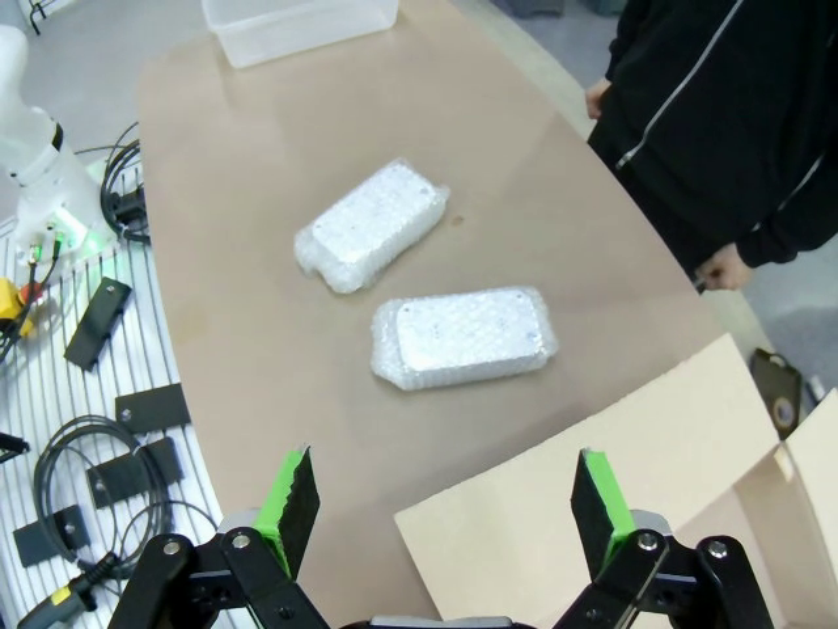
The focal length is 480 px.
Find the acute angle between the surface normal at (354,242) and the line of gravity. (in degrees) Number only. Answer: 2
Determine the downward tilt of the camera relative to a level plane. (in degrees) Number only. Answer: 65
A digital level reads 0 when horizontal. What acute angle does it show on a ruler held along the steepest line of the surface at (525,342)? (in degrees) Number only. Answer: 0
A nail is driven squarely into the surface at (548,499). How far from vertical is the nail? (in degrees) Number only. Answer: 6
